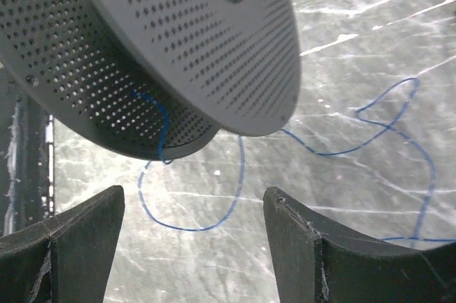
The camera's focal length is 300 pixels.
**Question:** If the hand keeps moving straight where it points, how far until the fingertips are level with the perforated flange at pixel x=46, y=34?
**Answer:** about 52 millimetres

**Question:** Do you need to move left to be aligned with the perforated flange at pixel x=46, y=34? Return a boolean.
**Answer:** true

